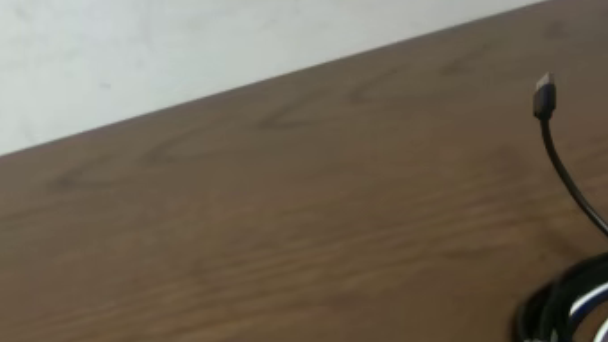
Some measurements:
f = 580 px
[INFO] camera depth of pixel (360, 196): 0.435 m
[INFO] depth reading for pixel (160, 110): 0.610 m
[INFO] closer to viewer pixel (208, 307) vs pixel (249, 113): pixel (208, 307)
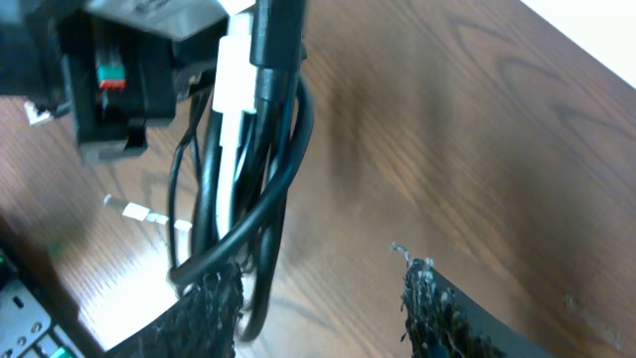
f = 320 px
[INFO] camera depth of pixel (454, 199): 0.417 m
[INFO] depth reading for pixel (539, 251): 0.406 m
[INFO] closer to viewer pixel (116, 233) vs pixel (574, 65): pixel (116, 233)
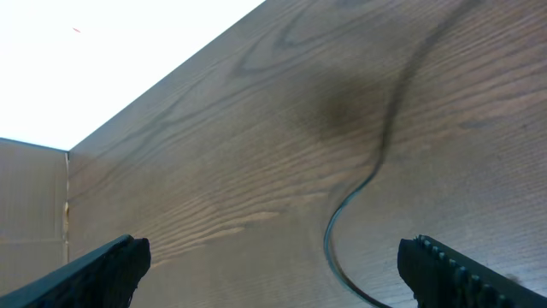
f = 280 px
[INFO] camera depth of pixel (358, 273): 0.319 m
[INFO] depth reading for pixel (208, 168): 0.458 m
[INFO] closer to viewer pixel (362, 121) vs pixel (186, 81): pixel (362, 121)
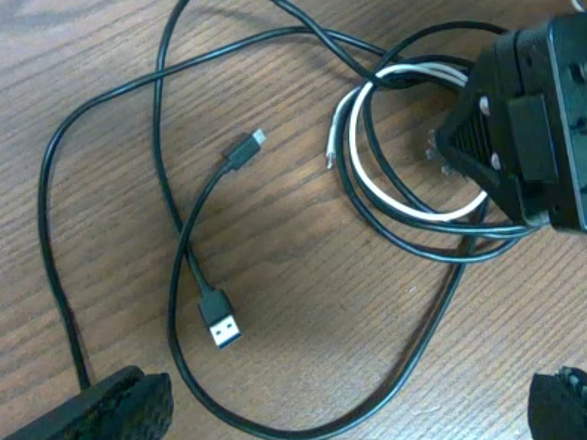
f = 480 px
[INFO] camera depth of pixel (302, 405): 0.241 m
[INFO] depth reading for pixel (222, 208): 0.280 m
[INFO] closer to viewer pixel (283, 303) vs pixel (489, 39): pixel (283, 303)
